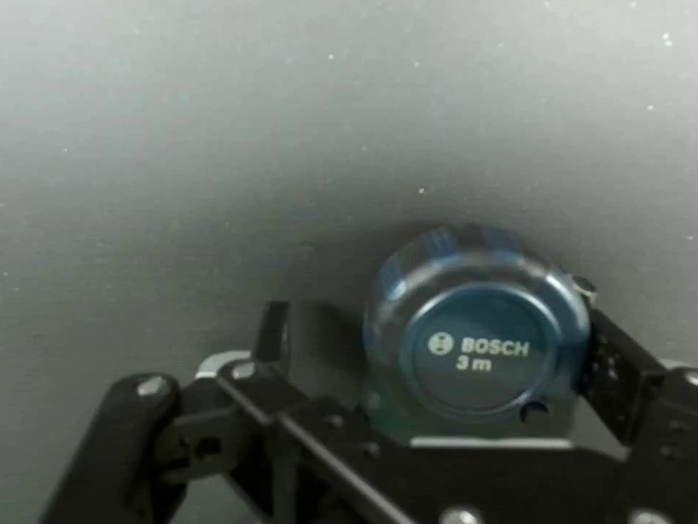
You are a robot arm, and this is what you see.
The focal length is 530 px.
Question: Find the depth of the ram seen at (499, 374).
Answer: Ram not visible.

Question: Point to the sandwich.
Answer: Sandwich not found.

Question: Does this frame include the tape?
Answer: Yes.

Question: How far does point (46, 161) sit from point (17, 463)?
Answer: Approximately 11.5cm.

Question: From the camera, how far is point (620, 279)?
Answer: Approximately 17.5cm.

